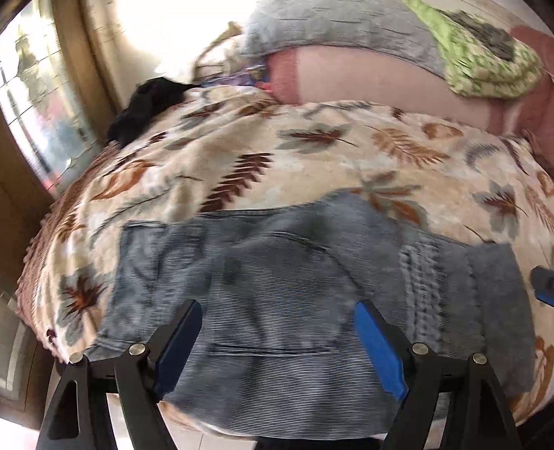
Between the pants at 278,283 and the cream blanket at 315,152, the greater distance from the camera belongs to the cream blanket.
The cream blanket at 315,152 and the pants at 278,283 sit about 27.5cm from each other.
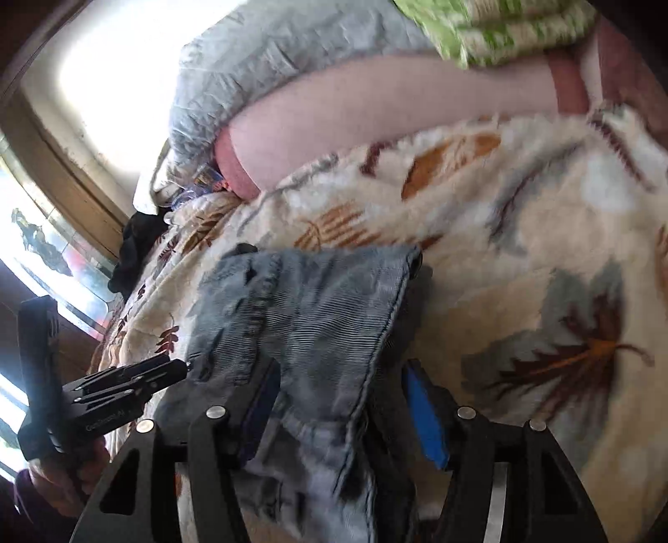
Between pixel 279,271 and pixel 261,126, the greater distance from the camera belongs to pixel 261,126.
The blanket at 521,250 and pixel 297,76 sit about 44.0cm from each other.
